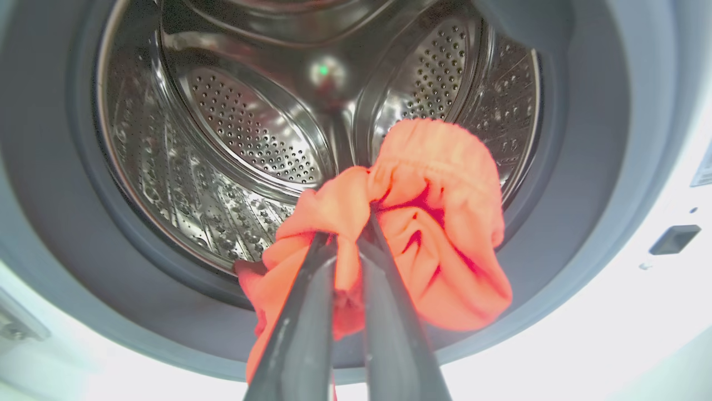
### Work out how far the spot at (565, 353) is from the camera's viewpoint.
8.6 inches.

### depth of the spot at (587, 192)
6.1 inches.

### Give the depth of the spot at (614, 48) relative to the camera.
3.9 inches.

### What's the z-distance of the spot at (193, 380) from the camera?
9.1 inches.

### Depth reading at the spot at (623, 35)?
3.6 inches.

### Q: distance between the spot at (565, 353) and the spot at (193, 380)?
12.5 inches.

